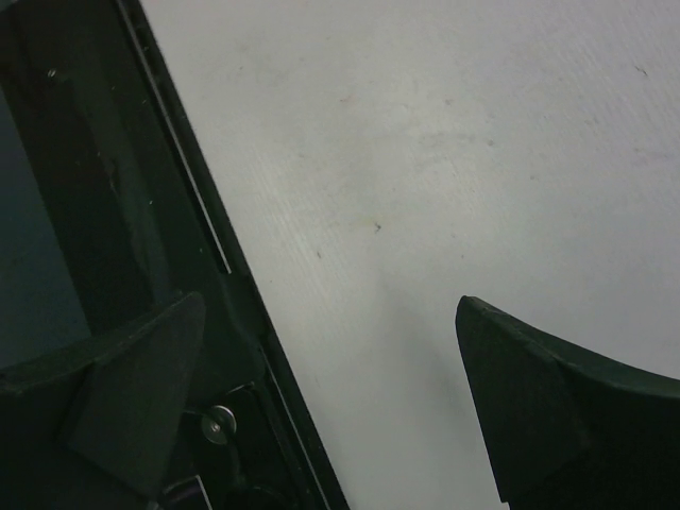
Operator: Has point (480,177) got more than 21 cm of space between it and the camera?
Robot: Yes.
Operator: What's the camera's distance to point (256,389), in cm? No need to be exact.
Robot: 33 cm.
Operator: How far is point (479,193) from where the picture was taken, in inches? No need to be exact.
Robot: 12 in.
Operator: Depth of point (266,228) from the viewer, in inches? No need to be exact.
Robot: 13 in.
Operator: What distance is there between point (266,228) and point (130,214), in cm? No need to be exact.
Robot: 13 cm.
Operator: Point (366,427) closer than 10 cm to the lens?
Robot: No.
